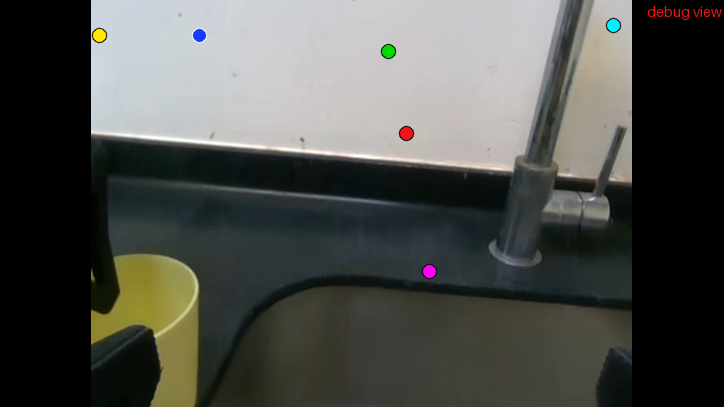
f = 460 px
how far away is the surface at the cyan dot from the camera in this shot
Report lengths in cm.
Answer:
I'd say 39.6 cm.
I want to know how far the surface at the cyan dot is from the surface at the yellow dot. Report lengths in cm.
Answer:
47.1 cm or so.
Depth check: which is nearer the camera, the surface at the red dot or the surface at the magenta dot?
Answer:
The closer one is the surface at the magenta dot.
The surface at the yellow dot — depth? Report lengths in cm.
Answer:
Around 42.9 cm.
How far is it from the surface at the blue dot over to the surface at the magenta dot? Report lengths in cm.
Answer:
~29.7 cm
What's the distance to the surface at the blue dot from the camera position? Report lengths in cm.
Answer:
42.2 cm, roughly.
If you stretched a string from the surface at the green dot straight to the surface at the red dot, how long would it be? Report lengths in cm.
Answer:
Looks like 8.0 cm.
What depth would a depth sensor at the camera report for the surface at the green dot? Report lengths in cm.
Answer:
It's roughly 41.6 cm from the lens.
